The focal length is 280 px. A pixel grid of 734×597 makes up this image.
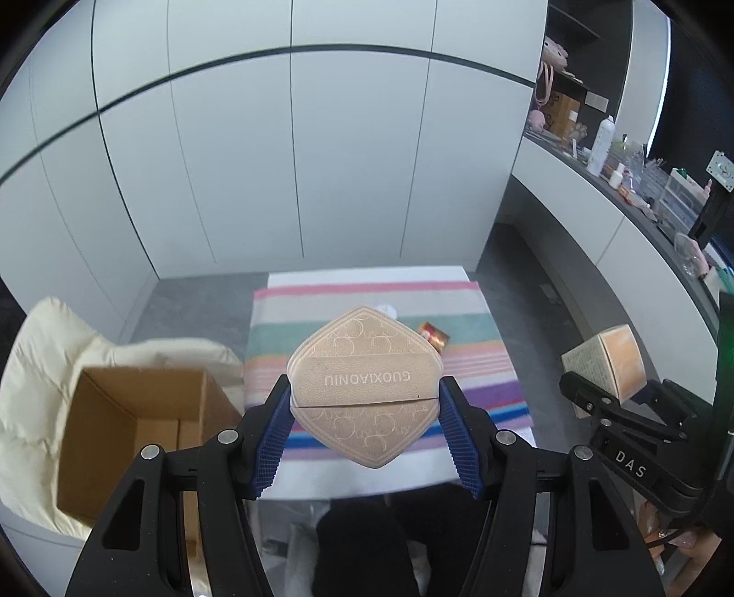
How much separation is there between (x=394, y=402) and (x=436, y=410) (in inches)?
0.76

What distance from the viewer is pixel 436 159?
3.187 feet

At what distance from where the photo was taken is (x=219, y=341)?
1.095m

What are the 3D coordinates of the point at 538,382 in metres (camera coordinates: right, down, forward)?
(0.761, 0.309, 1.043)

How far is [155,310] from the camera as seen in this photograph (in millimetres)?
1173

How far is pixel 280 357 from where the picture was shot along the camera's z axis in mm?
564

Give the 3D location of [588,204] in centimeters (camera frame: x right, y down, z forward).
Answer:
(67.0, -32.1, 60.5)

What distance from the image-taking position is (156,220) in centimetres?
103.6

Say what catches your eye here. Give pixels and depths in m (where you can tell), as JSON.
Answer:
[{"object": "open cardboard box", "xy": [133, 427]}, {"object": "striped table", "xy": [459, 372]}, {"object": "small red-gold jar", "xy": [434, 335]}, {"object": "tan diamond-shaped case", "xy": [365, 386], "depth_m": 0.114}, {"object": "cream padded chair", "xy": [37, 368]}]

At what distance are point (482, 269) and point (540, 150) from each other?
2.606ft

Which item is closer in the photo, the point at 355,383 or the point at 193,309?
the point at 355,383

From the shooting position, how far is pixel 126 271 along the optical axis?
1007 millimetres

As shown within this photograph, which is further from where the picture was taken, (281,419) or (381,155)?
(381,155)

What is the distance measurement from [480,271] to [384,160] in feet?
2.739

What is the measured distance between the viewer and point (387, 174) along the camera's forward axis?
1.020 metres

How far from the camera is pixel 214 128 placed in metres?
0.781

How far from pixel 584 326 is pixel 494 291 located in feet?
1.891

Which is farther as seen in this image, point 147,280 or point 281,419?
point 147,280
